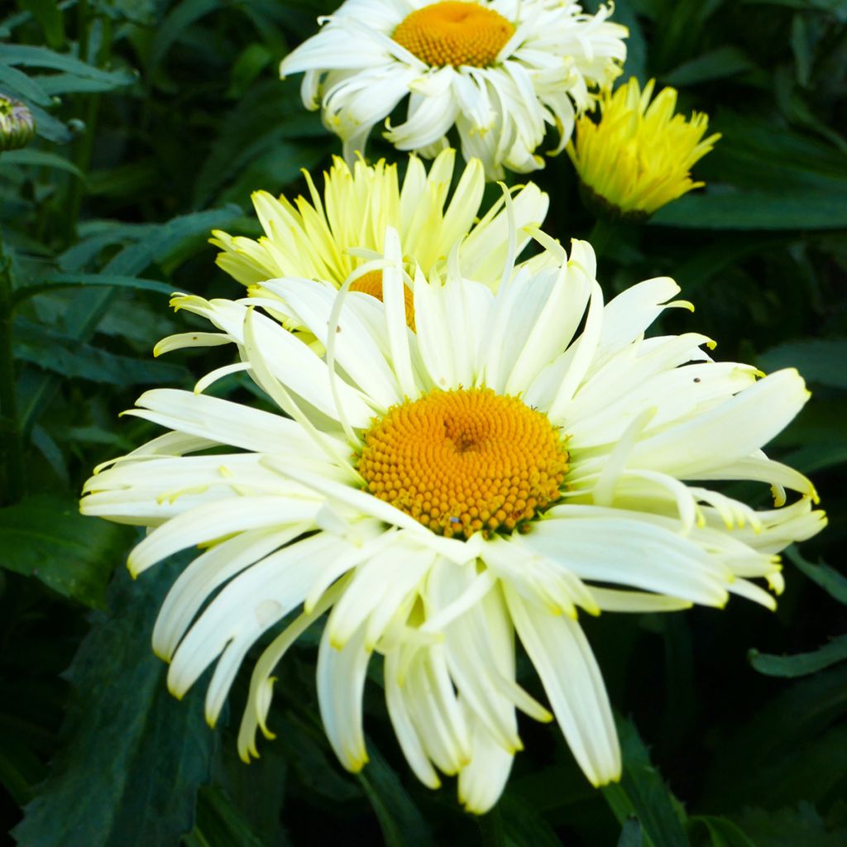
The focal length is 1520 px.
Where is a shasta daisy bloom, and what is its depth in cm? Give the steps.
Pixel: (452, 500)
Edge pixels: (132, 552), (792, 470)
Size in the image = sqrt((792 - 132)^2 + (552 - 470)^2) = 665 px
True size: about 8.0 cm
Distance = focal length * true size / size in the image = 1520 * 8.0 / 665 = 18.3 cm
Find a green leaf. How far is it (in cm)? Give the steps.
Pixel: (125, 267)
Edge pixels: (21, 426), (227, 206)
Size in the image = sqrt((227 - 21)^2 + (426 - 206)^2) = 301 px
True size: about 5.2 cm
Distance = focal length * true size / size in the image = 1520 * 5.2 / 301 = 26.3 cm
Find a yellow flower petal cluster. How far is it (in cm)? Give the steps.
Pixel: (367, 215)
Edge pixels: (212, 243), (545, 203)
Size in the image = sqrt((545 - 212)^2 + (243 - 203)^2) = 335 px
True size: about 5.2 cm
Distance = focal length * true size / size in the image = 1520 * 5.2 / 335 = 23.6 cm
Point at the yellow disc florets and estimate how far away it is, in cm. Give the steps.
Pixel: (465, 461)
Edge pixels: (361, 456), (567, 467)
Size in the image = sqrt((567 - 361)^2 + (467 - 456)^2) = 206 px
True size: about 2.6 cm
Distance = focal length * true size / size in the image = 1520 * 2.6 / 206 = 19.2 cm
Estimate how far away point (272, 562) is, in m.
0.177
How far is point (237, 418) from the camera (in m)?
0.192
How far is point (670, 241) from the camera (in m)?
0.347
